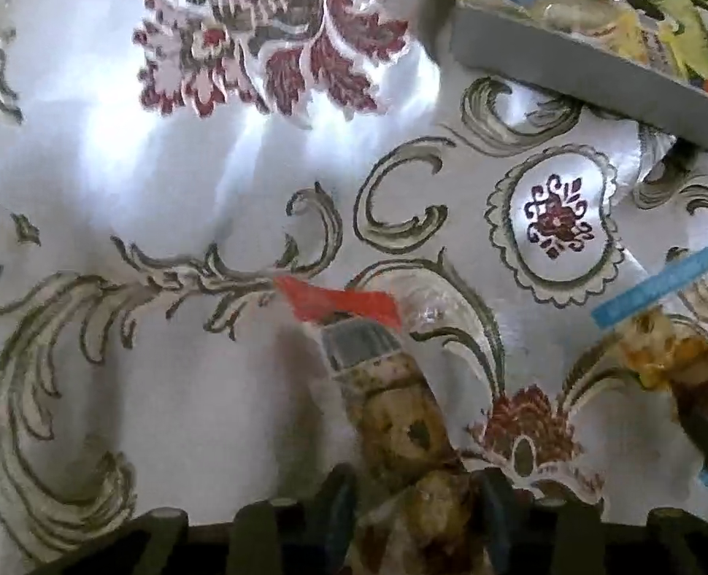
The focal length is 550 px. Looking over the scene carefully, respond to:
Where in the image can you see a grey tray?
(668, 98)

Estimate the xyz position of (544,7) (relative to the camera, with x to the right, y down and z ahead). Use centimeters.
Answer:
(8.9, -14.2, 23.2)

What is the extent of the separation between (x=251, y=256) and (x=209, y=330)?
1.31 inches

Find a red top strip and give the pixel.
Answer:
(347, 304)

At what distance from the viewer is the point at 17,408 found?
126 millimetres

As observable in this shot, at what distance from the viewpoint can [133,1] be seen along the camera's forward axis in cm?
19.4

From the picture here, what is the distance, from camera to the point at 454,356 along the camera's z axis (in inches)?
7.38

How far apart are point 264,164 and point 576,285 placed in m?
0.13

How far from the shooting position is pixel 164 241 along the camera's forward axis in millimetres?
188

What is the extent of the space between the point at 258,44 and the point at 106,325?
136mm

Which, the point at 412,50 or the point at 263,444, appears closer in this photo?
the point at 263,444

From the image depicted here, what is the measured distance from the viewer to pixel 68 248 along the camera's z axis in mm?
156

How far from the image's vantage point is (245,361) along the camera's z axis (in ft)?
0.60

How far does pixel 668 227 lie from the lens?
20.9 centimetres

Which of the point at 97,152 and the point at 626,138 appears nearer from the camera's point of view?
the point at 97,152

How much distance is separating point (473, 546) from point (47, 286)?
5.60 inches

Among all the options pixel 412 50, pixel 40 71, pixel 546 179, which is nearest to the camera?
pixel 40 71

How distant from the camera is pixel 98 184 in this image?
0.565ft

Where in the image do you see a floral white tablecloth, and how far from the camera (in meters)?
(193,171), 0.200 meters

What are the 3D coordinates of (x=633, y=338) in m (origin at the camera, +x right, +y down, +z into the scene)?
(0.091, 0.015, 0.159)
